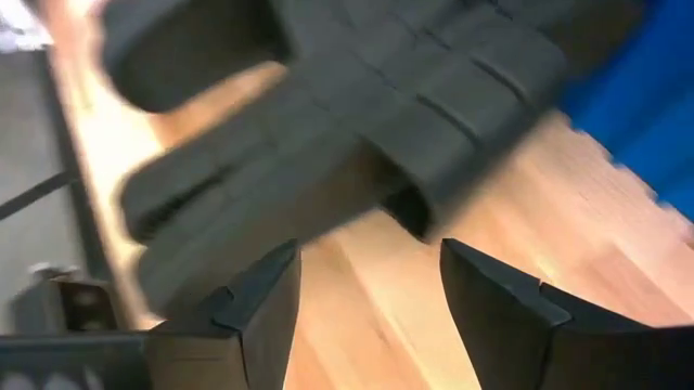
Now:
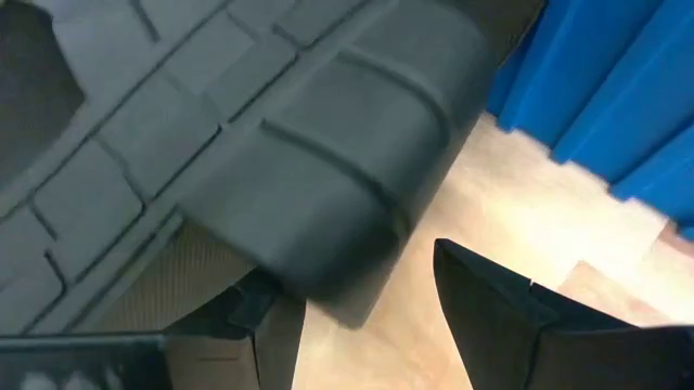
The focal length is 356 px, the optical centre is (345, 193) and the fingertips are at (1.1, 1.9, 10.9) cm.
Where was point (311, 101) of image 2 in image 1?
[445, 87]
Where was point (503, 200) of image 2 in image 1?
[559, 186]
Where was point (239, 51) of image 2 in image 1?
[403, 42]
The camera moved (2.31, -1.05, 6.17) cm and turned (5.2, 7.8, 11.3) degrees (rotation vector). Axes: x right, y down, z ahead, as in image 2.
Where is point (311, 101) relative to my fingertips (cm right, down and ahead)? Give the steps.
Same point in image 1: (445, 87)
Lens distortion: small
Without the rotation = (445, 87) rotated by (-5.2, -7.8, -11.3) degrees = (375, 111)
Disparity in x = 375 - 311 = 64 px
Pixels from centre = 375 - 345 = 30 px
Depth = (focal length * move right - pixels from centre * move ahead) / disparity = (356 * 2.31 - 30 * 6.17) / 64 = (822.36 - 185.1) / 64 = 637.26 / 64 = 10.0 cm
Right of the camera = (x - centre x) * depth / focal length = (311 - 345) * 10.0 / 356 = -1.0 cm
Down from the camera = (y - centre y) * depth / focal length = (101 - 193) * 10.0 / 356 = -2.6 cm
From the fingertips = (right, down, depth) - fingertips = (-1.0, -2.6, 10.0) - (1.1, 1.9, 10.9) = (-2.1, -4.5, -0.9) cm
Would the fingertips close on that exact spot? no
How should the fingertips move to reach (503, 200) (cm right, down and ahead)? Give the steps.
Same point in image 1: (559, 186)
Lens distortion: small
Without the rotation = (559, 186) rotated by (-5.2, -7.8, -11.3) degrees = (496, 183)
Disparity in y = 183 - 200 = -17 px
Pixels from centre = 183 - 193 = -10 px
Depth = (focal length * move down - pixels from centre * move ahead) / disparity = (356 * (-1.05) - (-10) * 6.17) / (-17) = (-373.8 - (-61.7)) / (-17) = -312.1 / (-17) = 18.4 cm
Right of the camera = (x - centre x) * depth / focal length = (503 - 345) * 18.4 / 356 = 8.2 cm
Down from the camera = (y - centre y) * depth / focal length = (200 - 193) * 18.4 / 356 = 0.4 cm
From the fingertips = (right, down, depth) - fingertips = (8.2, 0.4, 18.4) - (1.1, 1.9, 10.9) = (7.1, -1.5, 7.5) cm
Would the fingertips close on that exact spot? no
